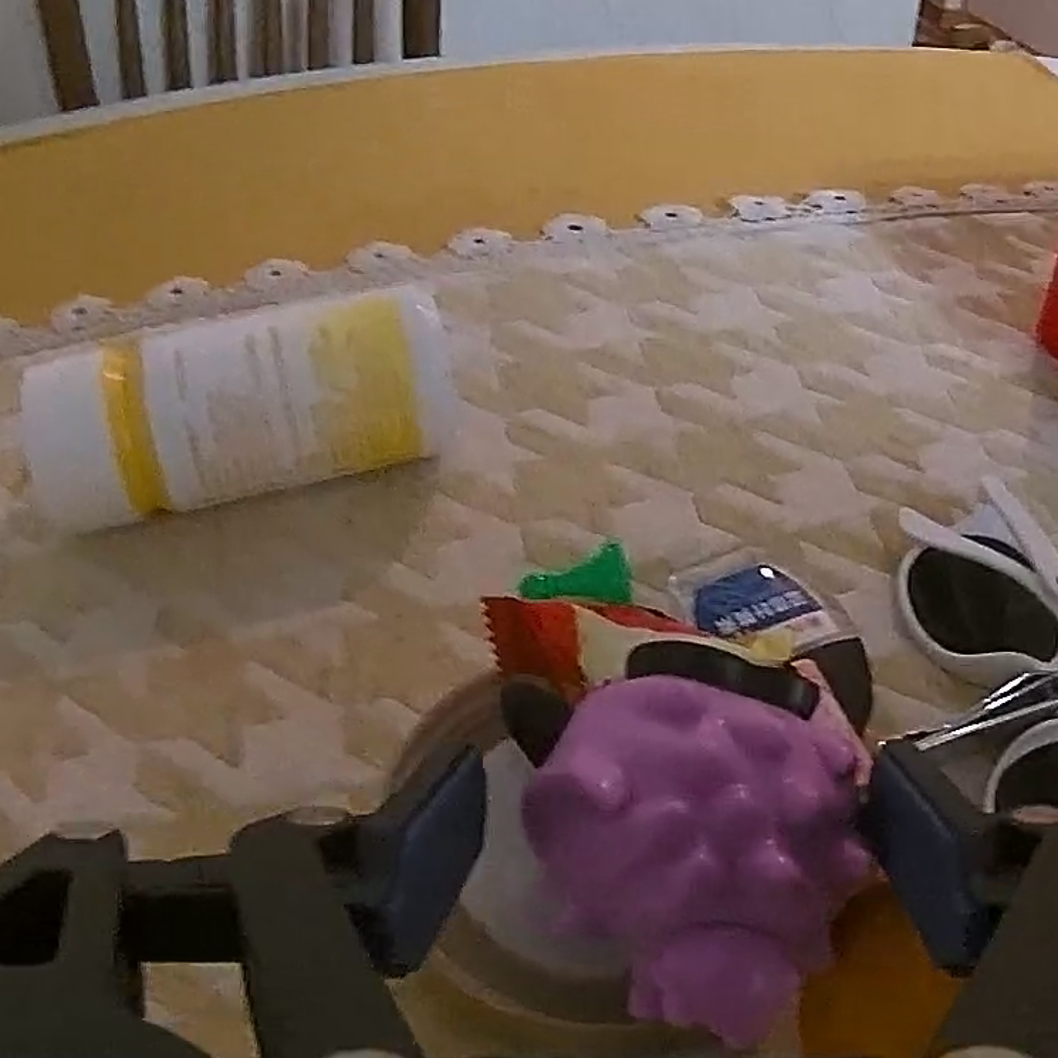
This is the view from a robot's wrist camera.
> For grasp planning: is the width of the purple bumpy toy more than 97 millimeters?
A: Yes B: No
B
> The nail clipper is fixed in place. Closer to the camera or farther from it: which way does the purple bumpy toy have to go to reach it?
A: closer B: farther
B
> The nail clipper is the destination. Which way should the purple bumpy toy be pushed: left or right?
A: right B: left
A
